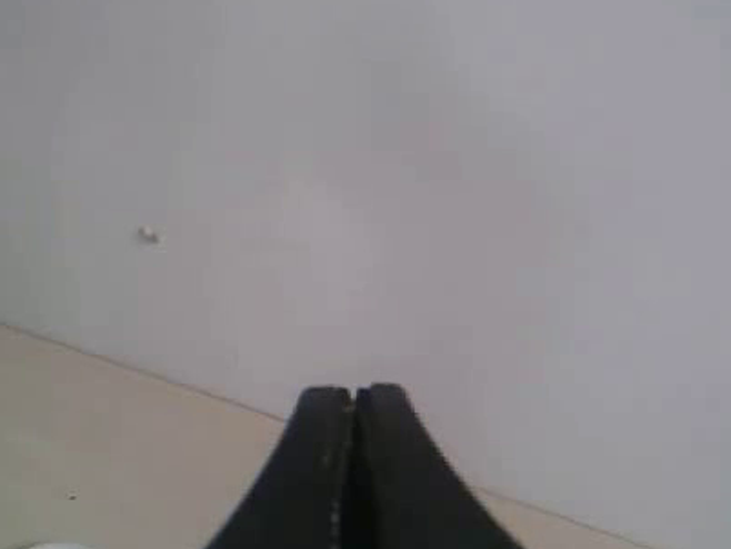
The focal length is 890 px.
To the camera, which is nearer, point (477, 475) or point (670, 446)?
point (670, 446)

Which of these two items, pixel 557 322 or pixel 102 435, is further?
pixel 102 435

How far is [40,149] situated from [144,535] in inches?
12.83

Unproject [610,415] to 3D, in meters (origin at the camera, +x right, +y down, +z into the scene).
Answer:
(0.164, 0.094, 0.622)

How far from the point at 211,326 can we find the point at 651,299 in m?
0.341

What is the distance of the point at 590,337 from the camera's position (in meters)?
0.606

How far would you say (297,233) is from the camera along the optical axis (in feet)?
2.170

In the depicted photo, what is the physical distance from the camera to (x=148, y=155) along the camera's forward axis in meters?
0.687

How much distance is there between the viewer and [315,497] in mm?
90

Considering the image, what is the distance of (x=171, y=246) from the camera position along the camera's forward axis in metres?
0.712

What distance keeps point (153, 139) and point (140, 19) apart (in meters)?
0.091

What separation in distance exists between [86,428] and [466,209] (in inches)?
13.03

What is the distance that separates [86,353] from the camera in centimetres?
78.3

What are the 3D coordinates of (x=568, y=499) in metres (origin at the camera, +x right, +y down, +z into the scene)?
(0.144, 0.159, 0.661)

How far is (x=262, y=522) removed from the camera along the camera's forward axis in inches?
3.37

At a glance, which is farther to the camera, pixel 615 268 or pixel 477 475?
pixel 477 475

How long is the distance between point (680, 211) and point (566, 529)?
0.248 metres

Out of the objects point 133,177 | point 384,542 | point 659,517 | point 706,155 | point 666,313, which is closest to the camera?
point 384,542

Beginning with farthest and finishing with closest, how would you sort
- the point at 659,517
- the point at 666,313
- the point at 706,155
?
the point at 659,517 > the point at 666,313 > the point at 706,155

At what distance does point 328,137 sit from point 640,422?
11.23 inches

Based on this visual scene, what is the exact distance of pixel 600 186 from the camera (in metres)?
0.563

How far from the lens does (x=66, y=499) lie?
0.611m

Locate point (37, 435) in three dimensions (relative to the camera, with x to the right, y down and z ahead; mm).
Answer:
(-242, 118, 668)
